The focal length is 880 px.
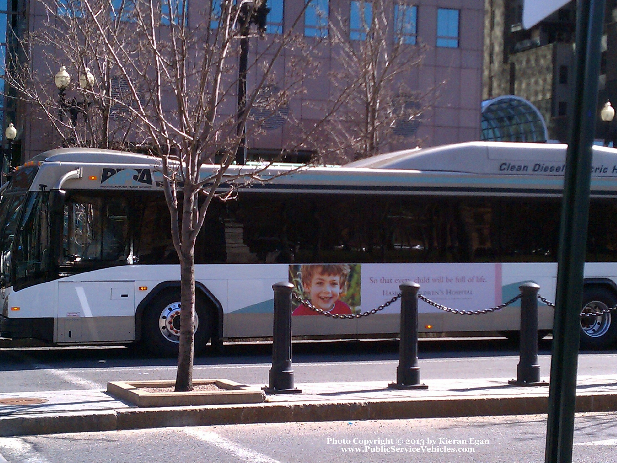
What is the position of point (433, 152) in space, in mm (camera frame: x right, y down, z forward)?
(2038, -1287, 14383)

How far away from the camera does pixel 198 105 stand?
28.0 ft

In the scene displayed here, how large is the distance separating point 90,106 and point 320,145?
17.0ft

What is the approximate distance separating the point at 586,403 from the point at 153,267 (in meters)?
6.78

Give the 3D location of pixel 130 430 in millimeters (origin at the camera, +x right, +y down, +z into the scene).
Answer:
(-1549, 1728, 7766)

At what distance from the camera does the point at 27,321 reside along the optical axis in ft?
41.4

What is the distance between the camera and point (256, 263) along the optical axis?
13.6 metres

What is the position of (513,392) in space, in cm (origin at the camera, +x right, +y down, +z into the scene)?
(212, 167, 905)

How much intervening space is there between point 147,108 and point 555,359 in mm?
12845

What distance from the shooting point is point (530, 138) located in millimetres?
42643

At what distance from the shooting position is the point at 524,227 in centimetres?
1463

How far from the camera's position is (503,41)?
77108 millimetres

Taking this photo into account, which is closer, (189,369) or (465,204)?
(189,369)

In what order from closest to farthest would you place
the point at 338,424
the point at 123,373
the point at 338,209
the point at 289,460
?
the point at 289,460
the point at 338,424
the point at 123,373
the point at 338,209

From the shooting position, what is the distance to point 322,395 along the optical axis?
877 cm

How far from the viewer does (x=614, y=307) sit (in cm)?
1149

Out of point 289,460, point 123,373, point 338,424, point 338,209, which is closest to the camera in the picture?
point 289,460

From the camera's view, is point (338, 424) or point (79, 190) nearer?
point (338, 424)

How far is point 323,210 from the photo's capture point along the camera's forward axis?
13777mm

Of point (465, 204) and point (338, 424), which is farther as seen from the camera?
point (465, 204)

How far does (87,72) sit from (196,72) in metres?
4.81

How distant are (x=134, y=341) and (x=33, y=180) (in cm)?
275

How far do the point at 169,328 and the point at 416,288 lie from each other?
5.07 m
